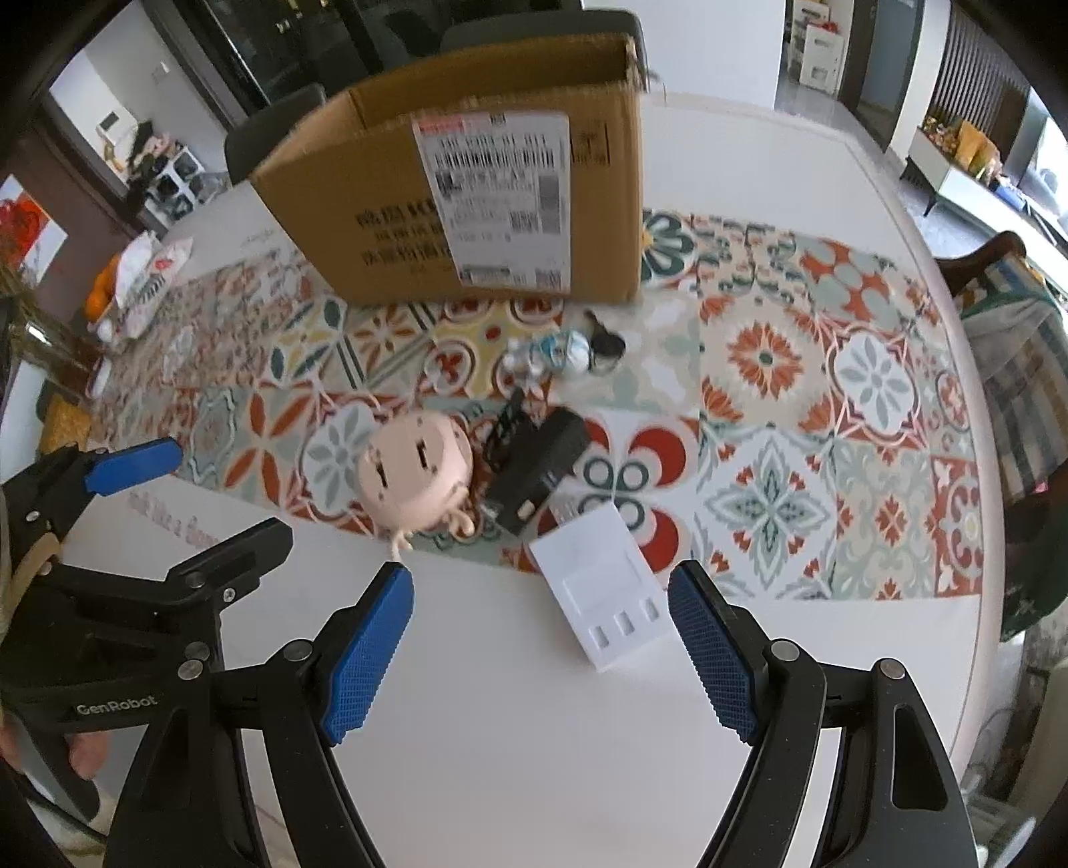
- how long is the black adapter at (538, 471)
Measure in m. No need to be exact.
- 0.07m.
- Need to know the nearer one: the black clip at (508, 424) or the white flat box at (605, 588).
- The white flat box.
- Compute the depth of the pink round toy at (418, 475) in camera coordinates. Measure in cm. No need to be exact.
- 20cm.
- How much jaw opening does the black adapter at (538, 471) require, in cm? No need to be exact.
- 3cm.
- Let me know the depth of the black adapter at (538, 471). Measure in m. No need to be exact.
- 0.20m.
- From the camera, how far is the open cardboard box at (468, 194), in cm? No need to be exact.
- 18cm.
